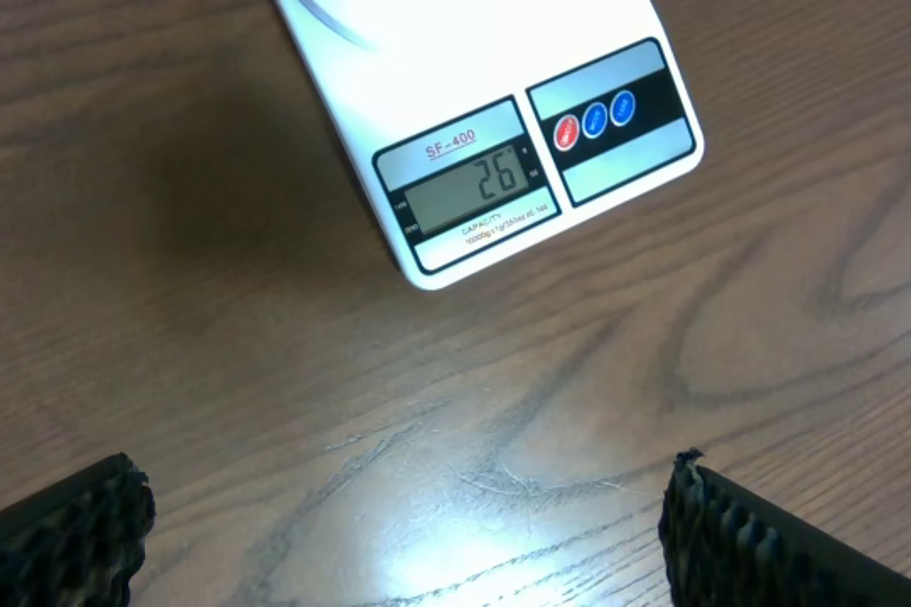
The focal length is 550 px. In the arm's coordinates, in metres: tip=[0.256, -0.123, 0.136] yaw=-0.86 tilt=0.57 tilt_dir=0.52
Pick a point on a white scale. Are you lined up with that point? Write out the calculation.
White scale: pixel (373, 68)
Going straight down, the gripper lands at: (368, 415)
Offset right in the picture ≈ -0.002 m
Offset up in the picture ≈ 0.144 m
Picture right, in the arm's axes = (cos(yaw), sin(yaw)) = (cos(-0.86), sin(-0.86)) = (0.652, -0.758)
Picture up, in the arm's axes = (-sin(yaw), cos(yaw)) = (0.758, 0.652)
Move = offset right × picture right + offset up × picture up = -0.002 × (0.652, -0.758) + 0.144 × (0.758, 0.652) = (0.108, 0.095) m
Goal = tip + move = (0.256, -0.123) + (0.108, 0.095) = (0.364, -0.028) m
Length of the move = √(0.108² + 0.095²) = 0.144 m
Lined up (within 0.02 m)? 0.144 ≥ 0.02, so no
